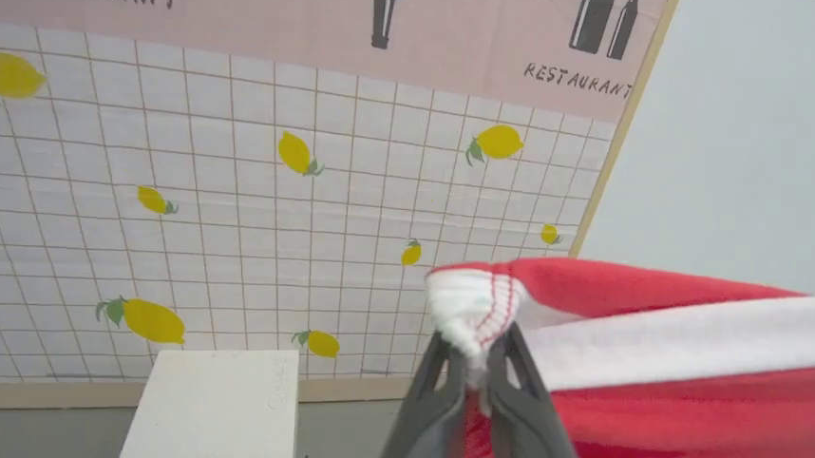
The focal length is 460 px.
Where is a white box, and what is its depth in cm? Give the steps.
Location: (210, 429)
Edges: (123, 449), (297, 447)
Apparent span = sqrt((297 - 123)^2 + (449 - 447)^2) = 174 px
Real span ≈ 22.3 cm
Distance from the camera = focal length * real span / apparent span = 460 * 22.3 / 174 = 59.0 cm
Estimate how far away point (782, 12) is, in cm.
82.8
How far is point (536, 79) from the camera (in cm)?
63.4
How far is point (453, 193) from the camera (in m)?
0.702
